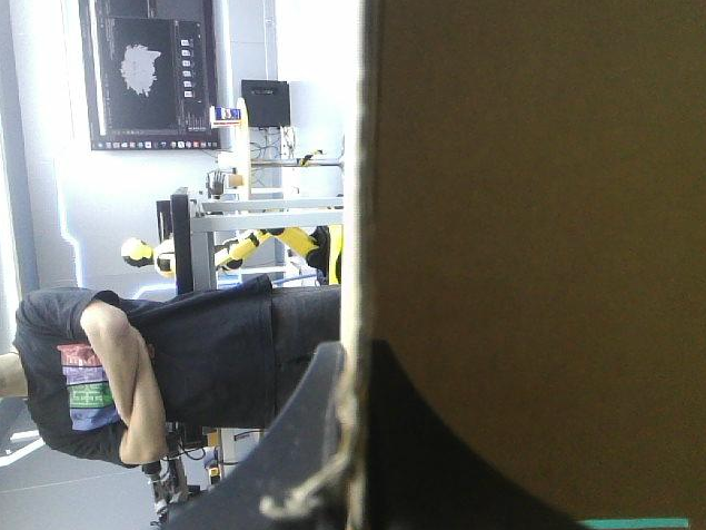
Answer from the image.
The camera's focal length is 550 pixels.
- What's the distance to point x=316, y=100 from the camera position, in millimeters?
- Roughly 4041 millimeters.
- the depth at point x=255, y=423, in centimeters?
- It's roughly 130 centimeters from the lens.
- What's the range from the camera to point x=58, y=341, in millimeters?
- Roughly 1148 millimeters from the viewpoint.
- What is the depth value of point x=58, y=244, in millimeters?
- Approximately 4435 millimeters.
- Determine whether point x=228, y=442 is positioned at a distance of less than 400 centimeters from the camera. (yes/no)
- yes
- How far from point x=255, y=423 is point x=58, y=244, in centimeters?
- 383 centimeters
